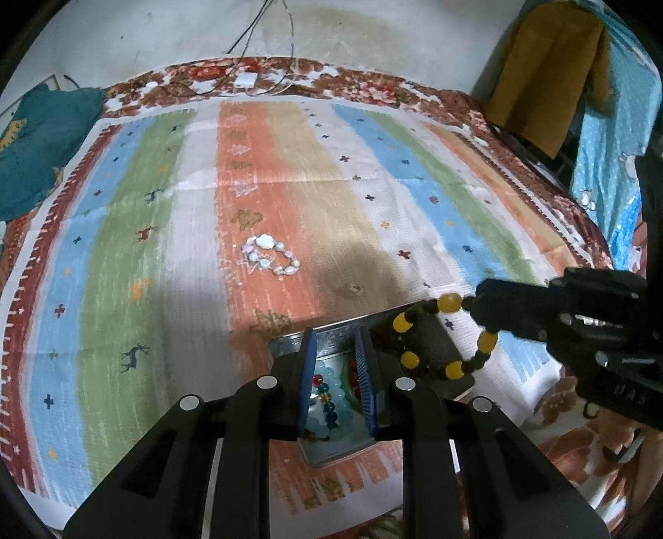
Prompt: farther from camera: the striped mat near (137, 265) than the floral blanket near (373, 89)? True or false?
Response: false

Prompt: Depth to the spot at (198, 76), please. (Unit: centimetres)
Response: 58.7 centimetres or so.

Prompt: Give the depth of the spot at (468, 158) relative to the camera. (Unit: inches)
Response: It's about 26.5 inches away.

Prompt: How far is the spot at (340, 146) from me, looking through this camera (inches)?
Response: Close to 19.0 inches.

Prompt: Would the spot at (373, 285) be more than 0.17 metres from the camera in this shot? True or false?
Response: true

